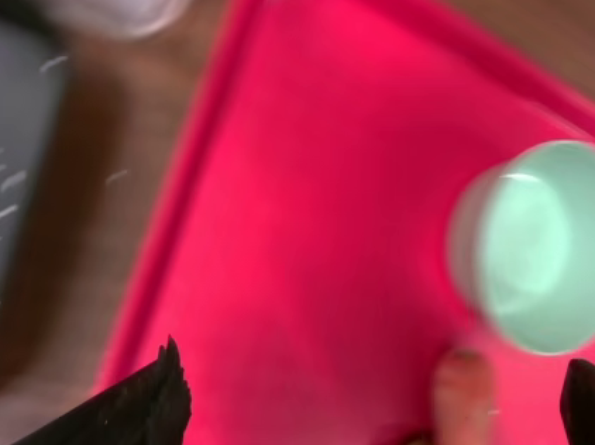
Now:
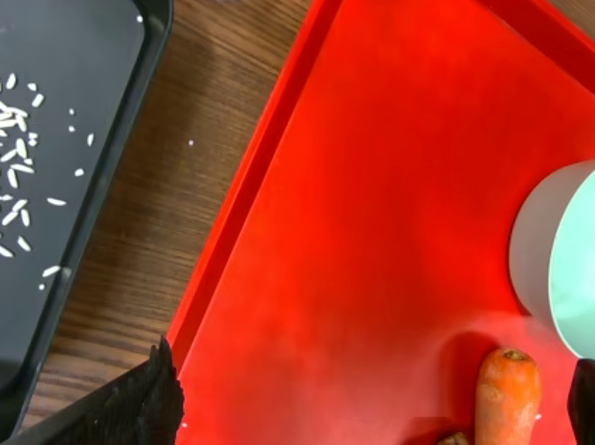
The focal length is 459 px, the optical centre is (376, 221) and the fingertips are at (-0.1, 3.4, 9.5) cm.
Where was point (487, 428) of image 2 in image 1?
[444, 429]
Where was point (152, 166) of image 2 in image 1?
[76, 204]
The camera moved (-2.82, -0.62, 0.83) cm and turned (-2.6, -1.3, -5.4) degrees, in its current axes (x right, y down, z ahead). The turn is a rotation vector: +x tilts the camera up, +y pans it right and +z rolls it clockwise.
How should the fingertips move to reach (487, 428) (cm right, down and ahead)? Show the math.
Match in image 1: (444, 429)
Lens distortion: small
With the camera's turn undone = (444, 429) rotated by (2.6, 1.3, 5.4) degrees = (435, 411)
Shift in x = 435 - 487 = -52 px
Pixels from centre = 435 - 376 = 59 px
Depth = (focal length * move right - pixels from centre * move ahead) / shift = (459 * (-2.82) - 59 * 0.83) / (-52) = (-1294.38 - 48.97) / (-52) = -1343.35 / (-52) = 25.8 cm
Right of the camera ≈ 6.3 cm
Down from the camera ≈ 11.8 cm
From the fingertips = (right, down, depth) - fingertips = (6.3, 11.8, 25.8) - (-0.1, 3.4, 9.5) = (6.4, 8.4, 16.3) cm
Between the fingers? no
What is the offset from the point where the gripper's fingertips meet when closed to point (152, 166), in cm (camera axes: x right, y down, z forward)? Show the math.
Match in image 1: (76, 204)
Lens distortion: small
With the camera's turn undone = (76, 204) rotated by (2.6, 1.3, 5.4) degrees = (93, 156)
Shift in x = 93 - 152 = -59 px
Pixels from centre = 93 - 376 = -283 px
Depth = (focal length * move right - pixels from centre * move ahead) / shift = (459 * (-2.82) - (-283) * 0.83) / (-59) = (-1294.38 - (-234.89)) / (-59) = -1059.49 / (-59) = 18.0 cm
Right of the camera = (x - centre x) * depth / focal length = (152 - 376) * 18.0 / 459 = -8.8 cm
Down from the camera = (y - centre y) * depth / focal length = (166 - 221) * 18.0 / 459 = -2.2 cm
From the fingertips = (right, down, depth) - fingertips = (-8.8, -2.2, 18.0) - (-0.1, 3.4, 9.5) = (-8.7, -5.6, 8.5) cm
Between the fingers? no
